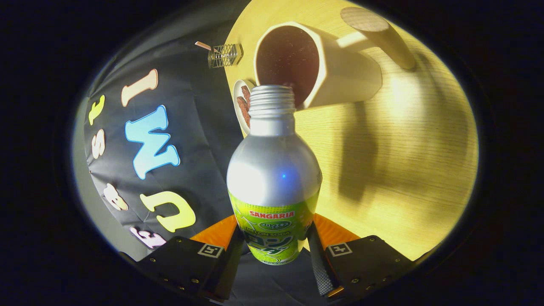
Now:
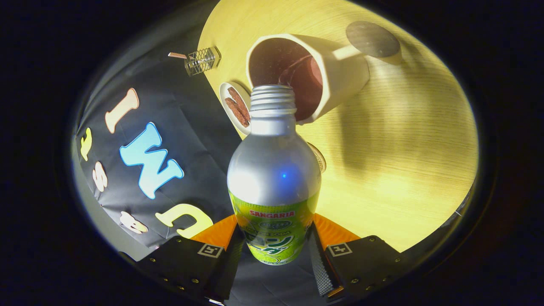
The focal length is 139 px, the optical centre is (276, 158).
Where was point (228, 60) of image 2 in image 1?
[248, 59]
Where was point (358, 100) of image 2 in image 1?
[367, 109]
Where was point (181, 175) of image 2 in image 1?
[176, 163]
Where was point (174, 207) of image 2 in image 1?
[161, 193]
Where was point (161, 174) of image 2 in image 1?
[157, 157]
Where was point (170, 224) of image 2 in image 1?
[151, 209]
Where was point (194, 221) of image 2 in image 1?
[177, 211]
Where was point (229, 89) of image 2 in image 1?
[243, 87]
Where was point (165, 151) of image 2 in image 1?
[167, 136]
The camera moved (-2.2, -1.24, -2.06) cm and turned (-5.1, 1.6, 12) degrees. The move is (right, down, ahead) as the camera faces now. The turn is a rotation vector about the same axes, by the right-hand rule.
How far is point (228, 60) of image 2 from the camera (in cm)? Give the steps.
Match in image 1: (248, 59)
Lens distortion: too large to triangulate
Depth by eye ≈ 28.7 cm
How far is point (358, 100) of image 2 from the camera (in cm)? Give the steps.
Match in image 1: (367, 109)
Lens distortion: too large to triangulate
Depth by eye ≈ 15.5 cm
